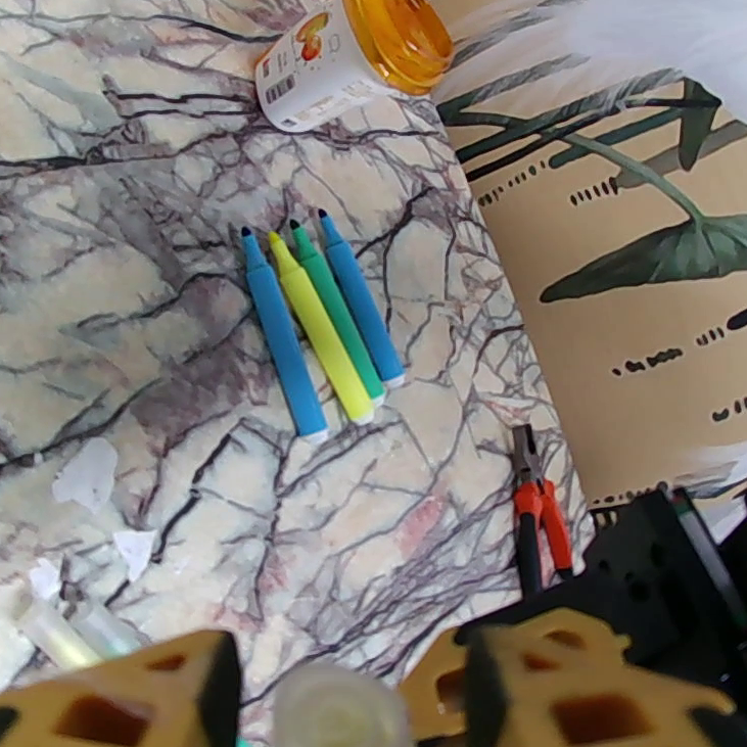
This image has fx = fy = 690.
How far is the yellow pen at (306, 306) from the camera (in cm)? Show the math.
True span ≈ 12.2 cm
Edges: (269, 233), (366, 422)
Span in pixels = sqrt((366 - 269)^2 + (422 - 233)^2) = 212 px
Depth = focal length * true span / span in pixels = 690 * 12.2 / 212 = 39.7 cm
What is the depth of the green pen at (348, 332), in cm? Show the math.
True span ≈ 12.0 cm
Edges: (290, 220), (383, 398)
Span in pixels = sqrt((383 - 290)^2 + (398 - 220)^2) = 201 px
Depth = focal length * true span / span in pixels = 690 * 12.0 / 201 = 41.2 cm
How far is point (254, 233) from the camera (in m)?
0.388
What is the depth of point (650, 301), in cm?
67.5
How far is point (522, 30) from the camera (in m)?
0.676
